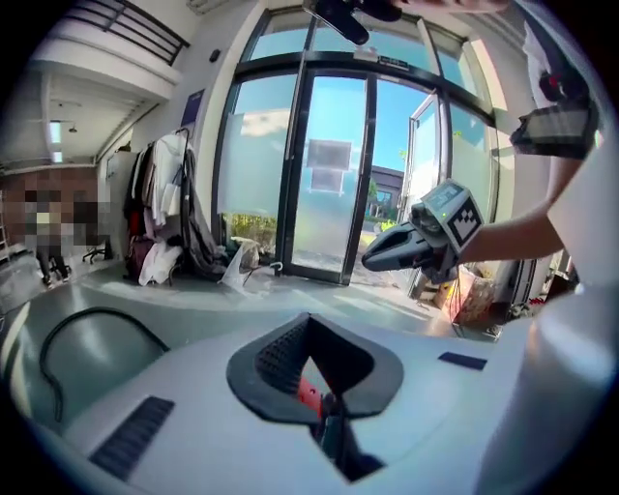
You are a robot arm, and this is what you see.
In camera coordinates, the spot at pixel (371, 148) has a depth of 120cm.
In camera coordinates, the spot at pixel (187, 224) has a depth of 117cm.
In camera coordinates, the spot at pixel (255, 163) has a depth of 153cm.
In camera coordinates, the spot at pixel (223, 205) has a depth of 174cm.
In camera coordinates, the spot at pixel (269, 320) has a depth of 102cm.
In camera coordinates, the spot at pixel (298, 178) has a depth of 143cm.
